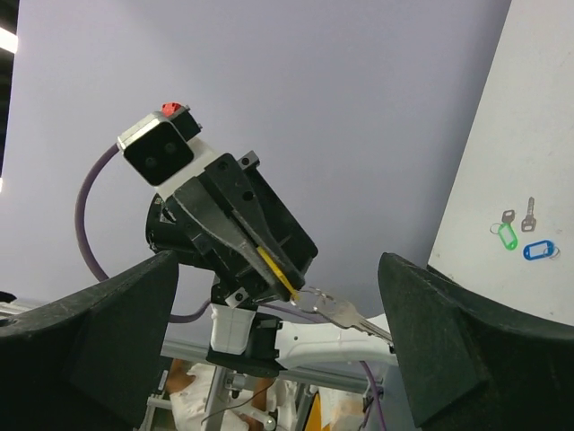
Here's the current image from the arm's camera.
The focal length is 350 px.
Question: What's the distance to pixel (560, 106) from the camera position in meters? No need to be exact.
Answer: roughly 0.50 metres

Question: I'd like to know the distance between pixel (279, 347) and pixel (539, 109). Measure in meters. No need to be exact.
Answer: roughly 0.54 metres

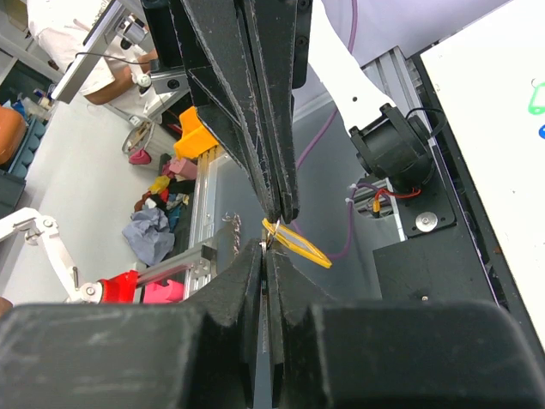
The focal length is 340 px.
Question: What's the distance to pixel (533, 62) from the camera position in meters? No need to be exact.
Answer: roughly 0.47 metres

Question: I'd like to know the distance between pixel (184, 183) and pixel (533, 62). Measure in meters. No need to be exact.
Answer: roughly 2.33 metres

